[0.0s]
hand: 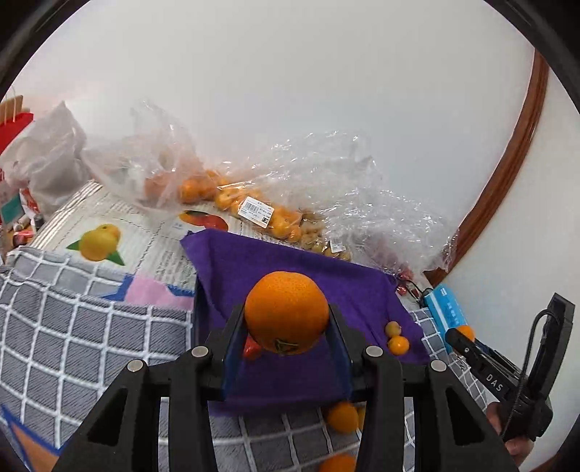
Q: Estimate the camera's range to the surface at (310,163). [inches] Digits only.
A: 15
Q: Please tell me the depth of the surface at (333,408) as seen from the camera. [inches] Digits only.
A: 7
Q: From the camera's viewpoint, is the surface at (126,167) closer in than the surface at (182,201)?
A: yes
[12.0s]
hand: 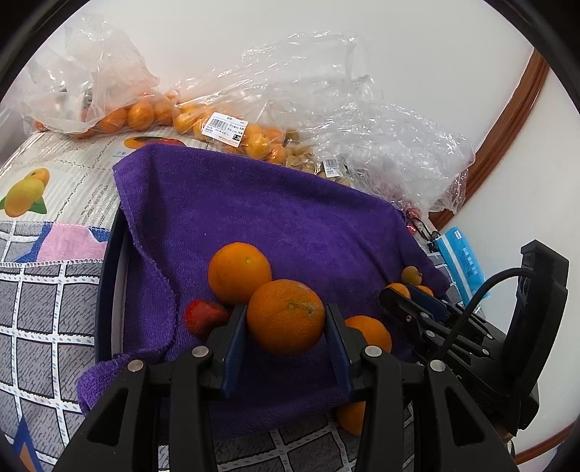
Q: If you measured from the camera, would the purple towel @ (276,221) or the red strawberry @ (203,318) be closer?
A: red strawberry
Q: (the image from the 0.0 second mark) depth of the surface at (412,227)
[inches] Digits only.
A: 14
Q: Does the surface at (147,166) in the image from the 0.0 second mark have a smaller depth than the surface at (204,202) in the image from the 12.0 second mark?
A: no
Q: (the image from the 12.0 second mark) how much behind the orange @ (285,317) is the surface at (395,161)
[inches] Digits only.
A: 7
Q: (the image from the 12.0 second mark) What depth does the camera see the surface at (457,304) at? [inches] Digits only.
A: 7
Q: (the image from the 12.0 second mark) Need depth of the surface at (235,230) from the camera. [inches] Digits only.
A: 7
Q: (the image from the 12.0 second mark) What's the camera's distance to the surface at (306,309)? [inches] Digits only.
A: 4
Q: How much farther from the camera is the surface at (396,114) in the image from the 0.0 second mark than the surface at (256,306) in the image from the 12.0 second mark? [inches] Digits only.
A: 10
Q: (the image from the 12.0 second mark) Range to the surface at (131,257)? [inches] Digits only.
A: 4
